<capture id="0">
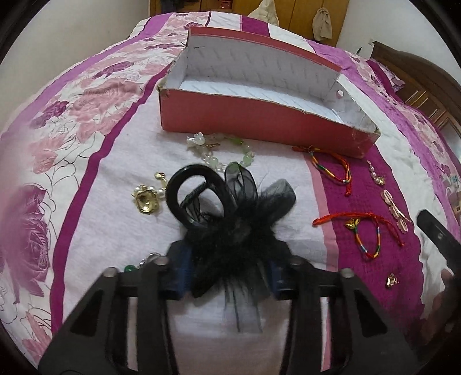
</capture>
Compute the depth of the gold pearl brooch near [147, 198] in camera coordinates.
11.9 cm
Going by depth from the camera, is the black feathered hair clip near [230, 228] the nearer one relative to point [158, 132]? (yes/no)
yes
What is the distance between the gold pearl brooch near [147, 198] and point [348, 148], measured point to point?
22.3 cm
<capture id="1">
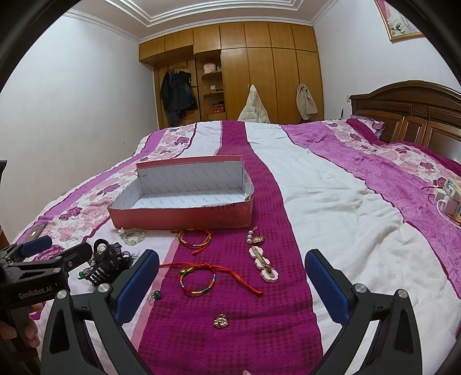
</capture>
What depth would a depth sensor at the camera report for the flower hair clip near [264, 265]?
20.4 cm
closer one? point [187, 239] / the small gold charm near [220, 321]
the small gold charm near [220, 321]
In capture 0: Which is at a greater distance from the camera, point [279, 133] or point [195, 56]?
point [195, 56]
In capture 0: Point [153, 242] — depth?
10.2 cm
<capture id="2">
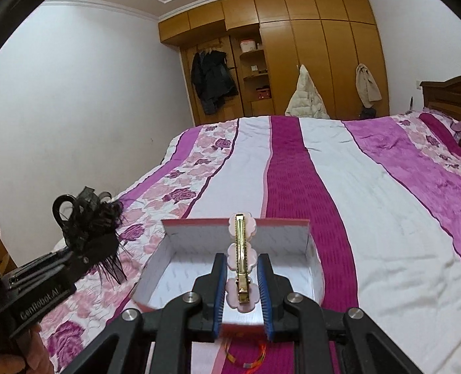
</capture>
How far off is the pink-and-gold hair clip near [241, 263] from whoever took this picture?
10.9 cm
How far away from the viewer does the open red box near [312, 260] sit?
29.0 cm
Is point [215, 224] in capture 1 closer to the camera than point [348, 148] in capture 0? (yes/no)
no
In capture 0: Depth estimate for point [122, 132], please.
15.5 cm
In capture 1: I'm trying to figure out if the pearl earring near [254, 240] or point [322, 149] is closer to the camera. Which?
the pearl earring near [254, 240]
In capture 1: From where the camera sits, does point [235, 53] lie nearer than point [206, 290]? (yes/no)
no
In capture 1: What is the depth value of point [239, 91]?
228.8 cm
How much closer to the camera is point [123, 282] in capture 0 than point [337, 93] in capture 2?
201.8 cm
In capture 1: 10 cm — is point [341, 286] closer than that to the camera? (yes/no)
yes
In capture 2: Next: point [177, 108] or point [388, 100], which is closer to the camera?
point [388, 100]
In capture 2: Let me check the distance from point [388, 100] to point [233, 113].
230.5 cm
